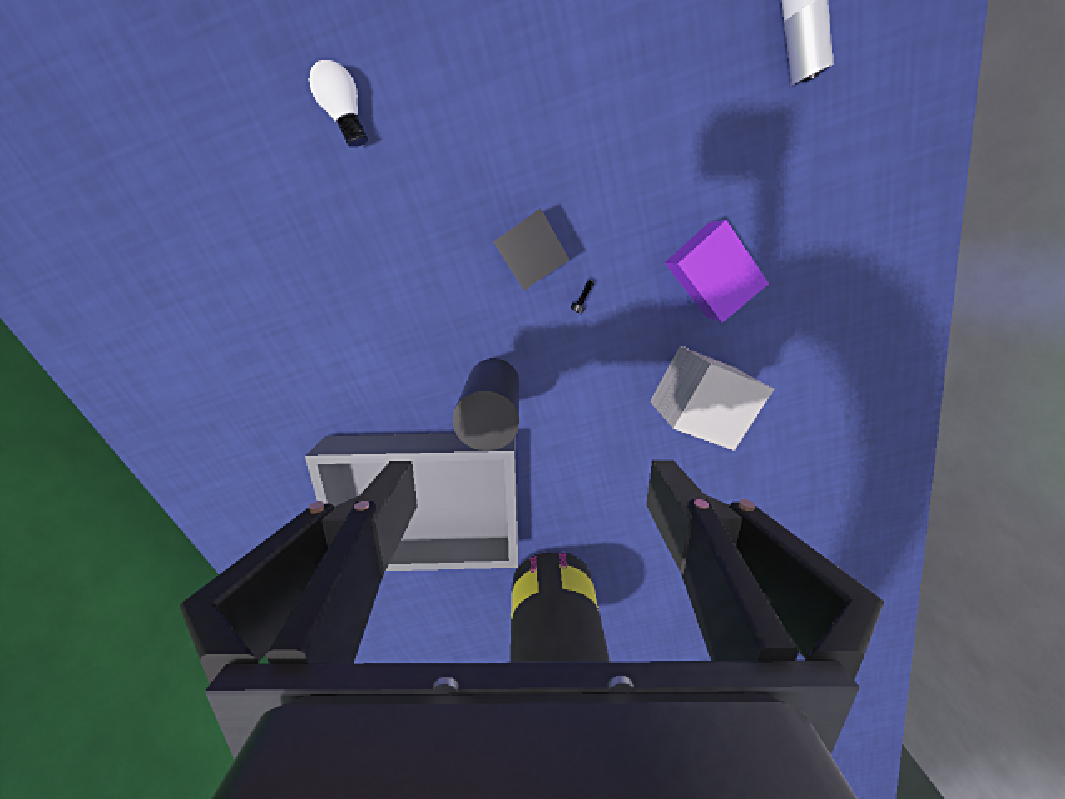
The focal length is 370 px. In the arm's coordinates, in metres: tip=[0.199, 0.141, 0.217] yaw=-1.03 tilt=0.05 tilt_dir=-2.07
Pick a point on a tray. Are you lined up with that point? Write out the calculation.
Tray: pixel (445, 496)
Going straight down, the gripper lands at: (527, 387)
Error right in the image ≈ -0.069 m
Error up in the image ≈ -0.095 m
Image right, in the arm's axes = (cos(yaw), sin(yaw)) = (cos(-1.03), sin(-1.03)) = (0.515, -0.857)
Image up, in the arm's axes = (-sin(yaw), cos(yaw)) = (0.857, 0.515)
Move = error right × image right + error up × image up = -0.069 × (0.515, -0.857) + (-0.095) × (0.857, 0.515) = (-0.117, 0.010) m
New position = tip + move = (0.199, 0.141) + (-0.117, 0.010) = (0.082, 0.151) m
Distance to move = √((-0.117)² + 0.010²) = 0.117 m
Lined up (within 0.02 m)? 0.117 ≥ 0.02, so no
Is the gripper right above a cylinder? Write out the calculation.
Cylinder: pixel (488, 406)
Going straight down, the gripper lands at: (527, 387)
Error right in the image ≈ -0.023 m
Error up in the image ≈ 0.013 m (measured in the arm's xy plane; from this camera angle, the point appears below the landing spot)
Image right, in the arm's axes = (cos(yaw), sin(yaw)) = (cos(-1.03), sin(-1.03)) = (0.515, -0.857)
Image up, in the arm's axes = (-sin(yaw), cos(yaw)) = (0.857, 0.515)
Move = error right × image right + error up × image up = -0.023 × (0.515, -0.857) + 0.013 × (0.857, 0.515) = (-0.001, 0.026) m
New position = tip + move = (0.199, 0.141) + (-0.001, 0.026) = (0.198, 0.167) m
Distance to move = √((-0.001)² + 0.026²) = 0.026 m
Lined up (within 0.02 m)? 0.026 ≥ 0.02, so no
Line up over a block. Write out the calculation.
Block: pixel (531, 250)
Going straight down, the gripper lands at: (527, 387)
Error right in the image ≈ 0.003 m
Error up in the image ≈ 0.094 m
Image right, in the arm's axes = (cos(yaw), sin(yaw)) = (cos(-1.03), sin(-1.03)) = (0.515, -0.857)
Image up, in the arm's axes = (-sin(yaw), cos(yaw)) = (0.857, 0.515)
Move = error right × image right + error up × image up = 0.003 × (0.515, -0.857) + 0.094 × (0.857, 0.515) = (0.082, 0.046) m
New position = tip + move = (0.199, 0.141) + (0.082, 0.046) = (0.281, 0.187) m
Distance to move = √(0.082² + 0.046²) = 0.094 m
Lined up before moving (within 0.02 m)? 0.094 ≥ 0.02, so no
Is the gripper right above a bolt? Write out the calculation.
Bolt: pixel (583, 298)
Going straight down, the gripper lands at: (527, 387)
Error right in the image ≈ 0.037 m
Error up in the image ≈ 0.064 m
Image right, in the arm's axes = (cos(yaw), sin(yaw)) = (cos(-1.03), sin(-1.03)) = (0.515, -0.857)
Image up, in the arm's axes = (-sin(yaw), cos(yaw)) = (0.857, 0.515)
Move = error right × image right + error up × image up = 0.037 × (0.515, -0.857) + 0.064 × (0.857, 0.515) = (0.074, 0.001) m
New position = tip + move = (0.199, 0.141) + (0.074, 0.001) = (0.273, 0.142) m
Distance to move = √(0.074² + 0.001²) = 0.074 m
Lined up (within 0.02 m)? 0.074 ≥ 0.02, so no
